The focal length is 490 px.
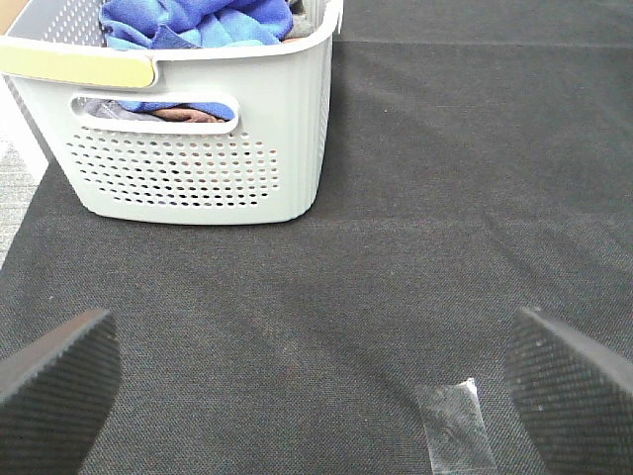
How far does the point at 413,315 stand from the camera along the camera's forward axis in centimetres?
40.2

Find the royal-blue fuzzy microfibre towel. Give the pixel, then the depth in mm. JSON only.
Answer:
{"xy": [188, 26], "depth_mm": 554}

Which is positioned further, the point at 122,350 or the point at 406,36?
the point at 406,36

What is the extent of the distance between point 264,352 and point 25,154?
422 mm

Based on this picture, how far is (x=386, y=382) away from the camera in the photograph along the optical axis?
0.365 metres

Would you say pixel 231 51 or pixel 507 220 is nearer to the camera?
pixel 231 51

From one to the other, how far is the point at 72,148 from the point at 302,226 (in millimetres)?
205

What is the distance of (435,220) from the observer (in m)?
0.471

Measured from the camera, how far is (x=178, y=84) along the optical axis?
336 mm

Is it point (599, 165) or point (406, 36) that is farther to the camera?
point (406, 36)

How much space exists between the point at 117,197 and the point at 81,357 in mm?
362

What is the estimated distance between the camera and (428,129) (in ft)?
1.843

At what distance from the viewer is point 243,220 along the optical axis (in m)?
0.453

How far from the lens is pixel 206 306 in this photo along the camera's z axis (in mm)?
407

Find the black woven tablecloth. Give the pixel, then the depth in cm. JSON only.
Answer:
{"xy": [446, 199], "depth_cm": 48.9}

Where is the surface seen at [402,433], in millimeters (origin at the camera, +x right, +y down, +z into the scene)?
(61, 151, 341)

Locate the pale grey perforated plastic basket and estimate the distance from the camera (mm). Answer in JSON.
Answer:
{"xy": [199, 168], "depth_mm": 401}

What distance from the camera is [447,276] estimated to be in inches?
16.86

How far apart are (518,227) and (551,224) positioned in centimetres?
3.2

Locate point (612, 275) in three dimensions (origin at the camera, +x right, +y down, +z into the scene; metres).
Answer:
(0.259, 0.052, 0.429)
